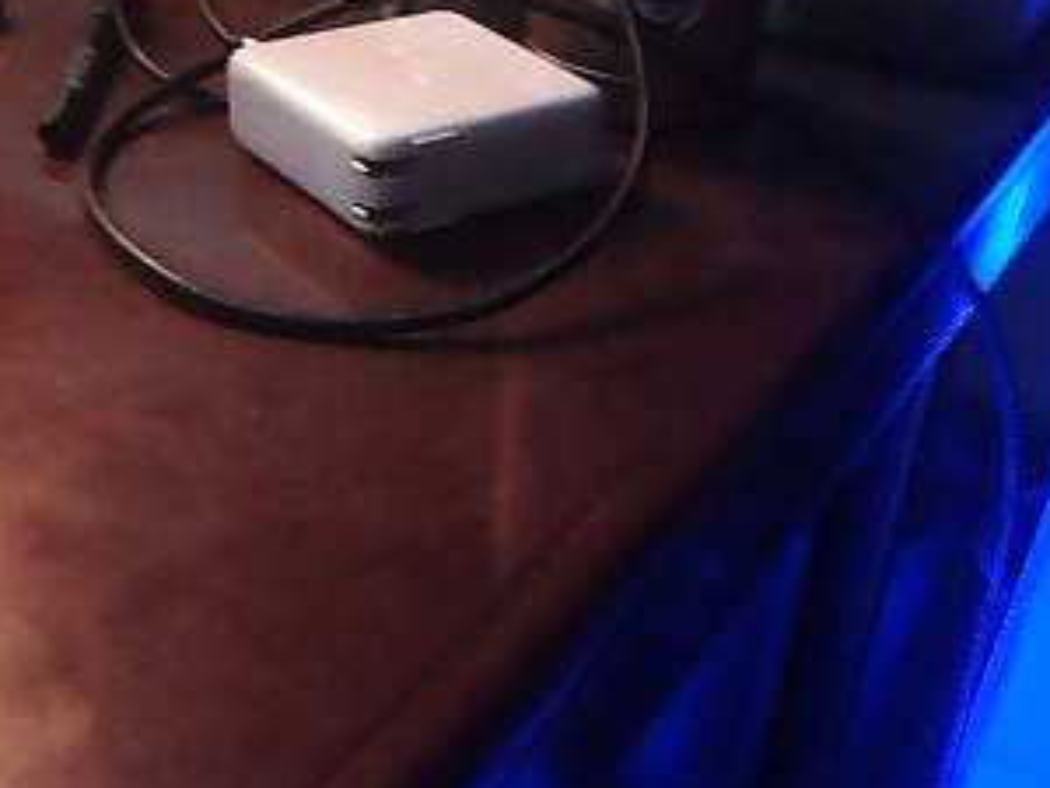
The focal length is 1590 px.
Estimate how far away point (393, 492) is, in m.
0.323
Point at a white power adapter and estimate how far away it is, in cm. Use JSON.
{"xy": [418, 120], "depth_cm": 40.7}
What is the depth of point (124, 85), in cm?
48.2
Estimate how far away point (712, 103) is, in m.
0.485
